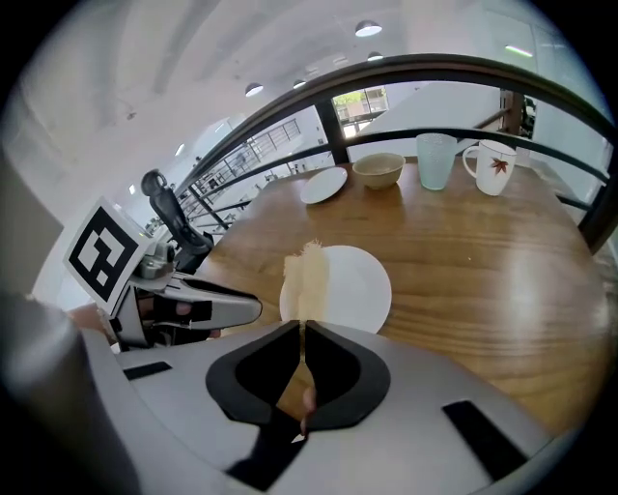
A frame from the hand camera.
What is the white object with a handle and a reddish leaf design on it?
A mug
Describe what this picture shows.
A gripper reaches toward a white plate with a pale yellowish, frayed-edged item on it, with another plate, a bowl, a cup and a mug further back on a table and a second gripper at the left.
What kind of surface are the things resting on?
They are on a brown wooden tabletop.
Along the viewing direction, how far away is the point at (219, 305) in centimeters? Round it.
12cm
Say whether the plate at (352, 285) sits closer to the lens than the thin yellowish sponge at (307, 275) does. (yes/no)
No
